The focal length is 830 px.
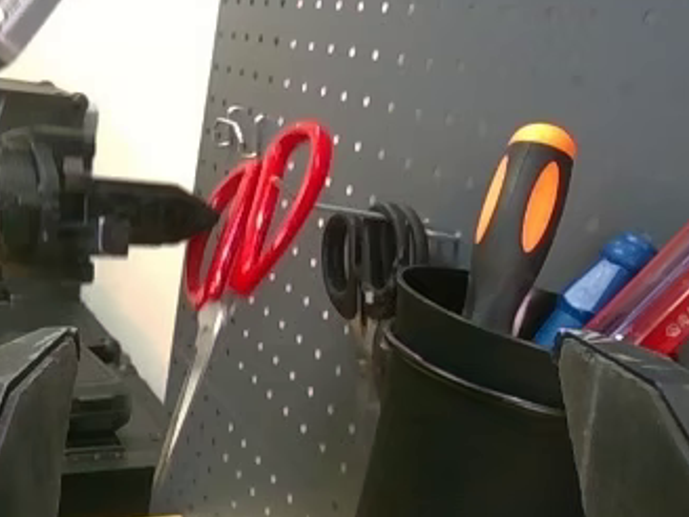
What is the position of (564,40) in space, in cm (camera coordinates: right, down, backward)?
(8.5, -8.4, -34.0)

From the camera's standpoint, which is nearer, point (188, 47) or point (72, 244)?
point (72, 244)

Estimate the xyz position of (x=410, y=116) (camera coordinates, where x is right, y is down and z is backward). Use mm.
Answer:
(32, -70, -422)

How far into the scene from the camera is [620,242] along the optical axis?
27.1 cm

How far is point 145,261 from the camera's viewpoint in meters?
1.233

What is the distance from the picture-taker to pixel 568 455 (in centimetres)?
22.7

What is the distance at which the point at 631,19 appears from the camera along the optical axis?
315 millimetres

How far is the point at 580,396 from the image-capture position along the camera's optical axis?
121mm

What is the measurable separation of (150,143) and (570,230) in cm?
97.7

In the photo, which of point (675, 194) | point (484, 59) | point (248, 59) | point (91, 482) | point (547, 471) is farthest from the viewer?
point (91, 482)

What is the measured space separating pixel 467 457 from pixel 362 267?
6.49 inches

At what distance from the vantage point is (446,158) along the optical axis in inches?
15.65

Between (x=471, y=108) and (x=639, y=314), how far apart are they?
0.530ft

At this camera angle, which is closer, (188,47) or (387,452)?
(387,452)

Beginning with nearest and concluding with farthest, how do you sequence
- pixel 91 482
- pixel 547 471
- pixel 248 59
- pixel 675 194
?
pixel 547 471 → pixel 675 194 → pixel 248 59 → pixel 91 482

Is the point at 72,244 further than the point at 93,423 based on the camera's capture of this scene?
No

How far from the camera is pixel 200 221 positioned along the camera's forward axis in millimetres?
389

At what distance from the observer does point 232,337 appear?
59.1 centimetres

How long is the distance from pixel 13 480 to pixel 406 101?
0.356m

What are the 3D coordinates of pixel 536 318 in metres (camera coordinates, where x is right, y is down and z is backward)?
(0.062, 0.020, -0.280)

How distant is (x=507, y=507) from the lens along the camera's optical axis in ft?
0.756

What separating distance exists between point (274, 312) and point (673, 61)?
0.991 feet

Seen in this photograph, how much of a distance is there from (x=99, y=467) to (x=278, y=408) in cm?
48.0
